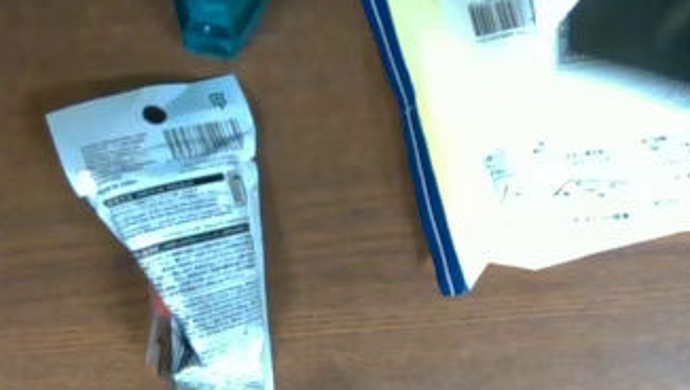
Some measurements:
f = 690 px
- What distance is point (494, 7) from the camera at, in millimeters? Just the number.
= 285
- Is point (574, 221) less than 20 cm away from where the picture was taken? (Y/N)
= N.
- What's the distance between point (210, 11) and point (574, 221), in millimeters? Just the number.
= 166
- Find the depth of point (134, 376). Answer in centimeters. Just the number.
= 27.1
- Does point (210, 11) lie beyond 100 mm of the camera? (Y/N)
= Y.
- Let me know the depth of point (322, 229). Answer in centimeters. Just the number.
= 29.1
